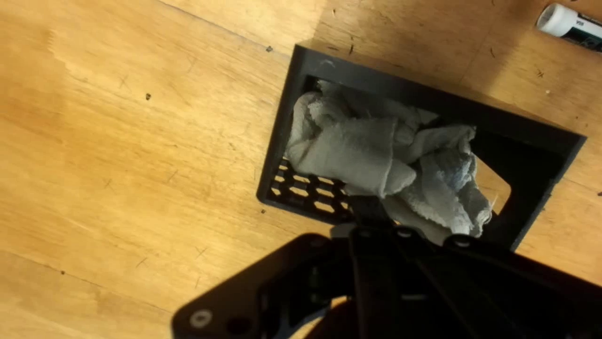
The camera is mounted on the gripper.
Query: Estimate the depth separation of the surface at (194,121) relative to the surface at (447,287). Round it.
Result: 0.22 meters
Query: How far do you reckon the surface at (447,287) is from the surface at (83,117)? Round it.
Result: 0.33 meters
Query: Does the surface at (188,28) or the surface at (210,165) sit farther from the camera?
Result: the surface at (210,165)
Query: Quick one: depth of the surface at (198,104)? Round it.
Result: 0.30 meters
Query: distance from the surface at (188,28) to the surface at (148,212)? Round it.
Result: 0.18 meters
Query: Give me the depth of the surface at (148,212). Round it.
Result: 0.34 meters
Query: What's the depth to the surface at (83,117)? Round it.
Result: 0.31 meters
Query: Can you estimate how far the surface at (210,165) is from the surface at (198,104)? Round it.
Result: 0.06 meters
